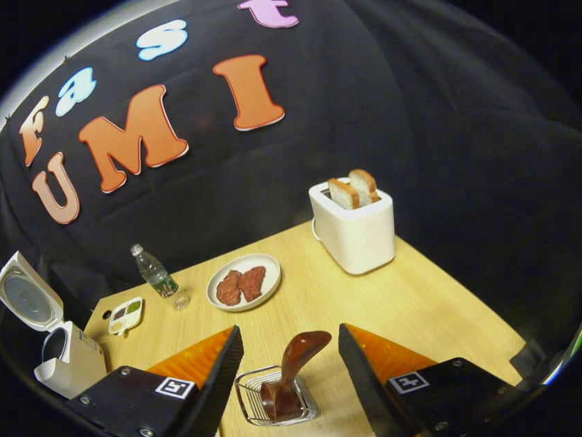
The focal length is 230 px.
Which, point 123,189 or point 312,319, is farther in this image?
point 123,189

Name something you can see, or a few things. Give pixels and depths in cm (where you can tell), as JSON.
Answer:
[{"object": "wooden spoon", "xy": [293, 375]}, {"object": "wire chopstick holder", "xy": [254, 400]}, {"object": "table", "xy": [428, 303], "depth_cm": 30.6}]

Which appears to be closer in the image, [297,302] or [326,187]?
[297,302]

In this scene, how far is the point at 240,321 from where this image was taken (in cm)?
40.6

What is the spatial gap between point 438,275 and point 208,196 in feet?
2.196

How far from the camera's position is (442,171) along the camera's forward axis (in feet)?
1.991

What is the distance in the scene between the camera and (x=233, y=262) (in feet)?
1.943

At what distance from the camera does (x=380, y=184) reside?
78.0 cm

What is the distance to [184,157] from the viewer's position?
0.598 m

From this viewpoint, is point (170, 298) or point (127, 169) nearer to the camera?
point (170, 298)

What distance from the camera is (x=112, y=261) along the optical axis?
0.661 meters

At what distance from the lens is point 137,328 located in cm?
44.2

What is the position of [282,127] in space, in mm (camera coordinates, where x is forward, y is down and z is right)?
(630, -318, -26)

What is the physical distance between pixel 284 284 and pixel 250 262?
0.475 feet

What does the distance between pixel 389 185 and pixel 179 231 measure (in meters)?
0.791

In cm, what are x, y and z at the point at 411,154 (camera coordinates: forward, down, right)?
(70.7, -27.6, 44.9)

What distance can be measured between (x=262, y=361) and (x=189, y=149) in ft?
2.115

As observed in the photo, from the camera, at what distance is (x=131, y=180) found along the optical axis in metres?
0.575
